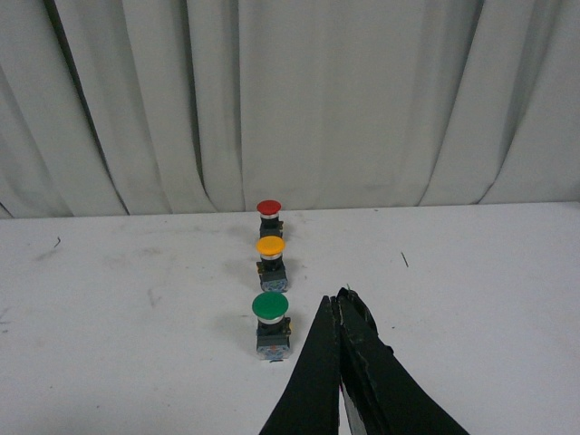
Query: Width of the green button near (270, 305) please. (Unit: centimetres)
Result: Somewhere near 3.7 centimetres.
